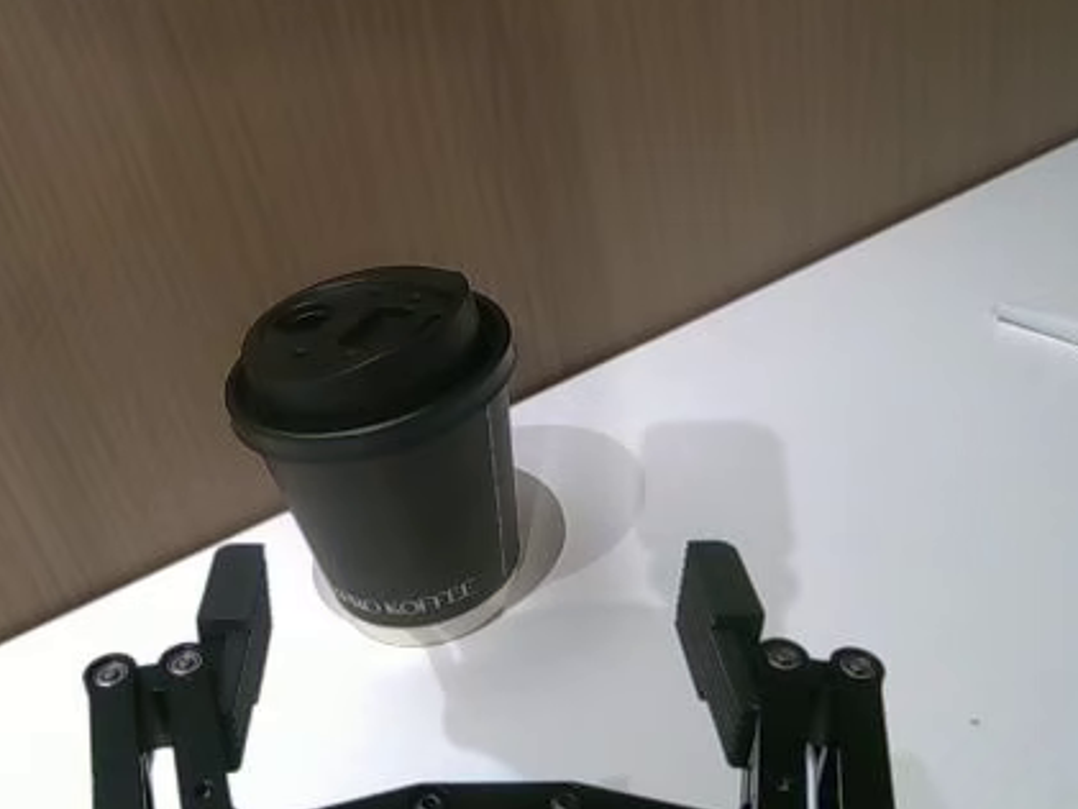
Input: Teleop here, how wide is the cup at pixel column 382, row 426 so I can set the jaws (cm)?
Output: 7.1 cm
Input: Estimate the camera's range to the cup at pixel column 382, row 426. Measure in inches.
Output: 10.8 in
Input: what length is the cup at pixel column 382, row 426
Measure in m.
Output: 0.115 m
